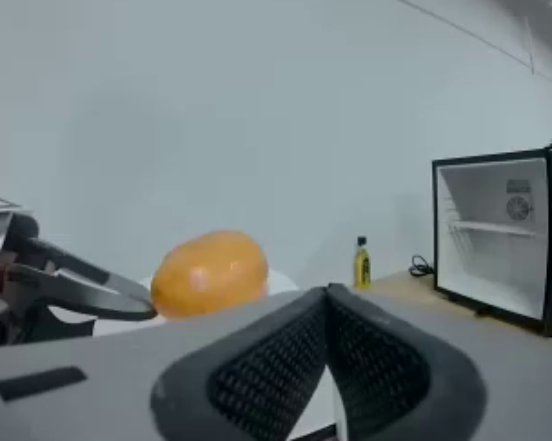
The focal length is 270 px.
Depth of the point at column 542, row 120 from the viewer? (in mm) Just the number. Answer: 1550
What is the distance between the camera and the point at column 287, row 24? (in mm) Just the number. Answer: 826
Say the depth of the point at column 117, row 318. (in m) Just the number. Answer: 0.182
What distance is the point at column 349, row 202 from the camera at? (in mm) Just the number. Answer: 1000
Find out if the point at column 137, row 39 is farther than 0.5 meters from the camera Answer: Yes
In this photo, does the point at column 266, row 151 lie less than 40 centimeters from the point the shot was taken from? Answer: No
